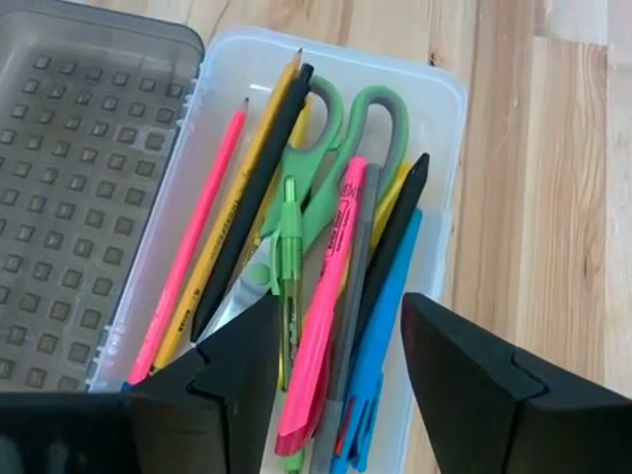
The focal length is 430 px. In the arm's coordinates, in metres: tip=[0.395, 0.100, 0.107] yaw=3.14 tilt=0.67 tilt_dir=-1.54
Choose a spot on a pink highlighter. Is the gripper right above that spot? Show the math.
Pink highlighter: pixel (308, 381)
Going straight down, the gripper lands at: (333, 344)
Offset right in the picture ≈ -0.011 m
Offset up in the picture ≈ -0.016 m
Picture right, in the arm's axes = (cos(yaw), sin(yaw)) = (cos(3.14), sin(3.14)) = (-1.000, 0.002)
Picture up, in the arm's axes = (-sin(yaw), cos(yaw)) = (-0.002, -1.000)
Move = offset right × picture right + offset up × picture up = -0.011 × (-1.000, 0.002) + (-0.016) × (-0.002, -1.000) = (0.011, 0.016) m
Goal = tip + move = (0.395, 0.100) + (0.011, 0.016) = (0.406, 0.116) m
Length of the move = √(0.011² + 0.016²) = 0.019 m
Lined up (within 0.02 m)? 0.019 < 0.02, so yes
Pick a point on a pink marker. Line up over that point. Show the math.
Pink marker: pixel (159, 323)
Going straight down, the gripper lands at: (333, 344)
Offset right in the picture ≈ -0.081 m
Offset up in the picture ≈ 0.011 m
Picture right, in the arm's axes = (cos(yaw), sin(yaw)) = (cos(3.14), sin(3.14)) = (-1.000, 0.002)
Picture up, in the arm's axes = (-sin(yaw), cos(yaw)) = (-0.002, -1.000)
Move = offset right × picture right + offset up × picture up = -0.081 × (-1.000, 0.002) + 0.011 × (-0.002, -1.000) = (0.081, -0.011) m
Goal = tip + move = (0.395, 0.100) + (0.081, -0.011) = (0.476, 0.089) m
Length of the move = √(0.081² + (-0.011)²) = 0.082 m
Lined up before the move (within 0.02 m)? 0.082 ≥ 0.02, so no
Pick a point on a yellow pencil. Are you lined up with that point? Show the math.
Yellow pencil: pixel (191, 294)
Going straight down, the gripper lands at: (333, 344)
Offset right in the picture ≈ -0.067 m
Offset up in the picture ≈ 0.024 m
Picture right, in the arm's axes = (cos(yaw), sin(yaw)) = (cos(3.14), sin(3.14)) = (-1.000, 0.002)
Picture up, in the arm's axes = (-sin(yaw), cos(yaw)) = (-0.002, -1.000)
Move = offset right × picture right + offset up × picture up = -0.067 × (-1.000, 0.002) + 0.024 × (-0.002, -1.000) = (0.067, -0.024) m
Goal = tip + move = (0.395, 0.100) + (0.067, -0.024) = (0.462, 0.076) m
Length of the move = √(0.067² + (-0.024)²) = 0.071 m
Lined up (within 0.02 m)? 0.071 ≥ 0.02, so no
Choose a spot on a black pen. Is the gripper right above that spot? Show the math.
Black pen: pixel (299, 87)
Going straight down, the gripper lands at: (333, 344)
Offset right in the picture ≈ -0.014 m
Offset up in the picture ≈ 0.123 m
Picture right, in the arm's axes = (cos(yaw), sin(yaw)) = (cos(3.14), sin(3.14)) = (-1.000, 0.002)
Picture up, in the arm's axes = (-sin(yaw), cos(yaw)) = (-0.002, -1.000)
Move = offset right × picture right + offset up × picture up = -0.014 × (-1.000, 0.002) + 0.123 × (-0.002, -1.000) = (0.014, -0.123) m
Goal = tip + move = (0.395, 0.100) + (0.014, -0.123) = (0.409, -0.023) m
Length of the move = √(0.014² + (-0.123)²) = 0.124 m
Lined up (within 0.02 m)? 0.124 ≥ 0.02, so no
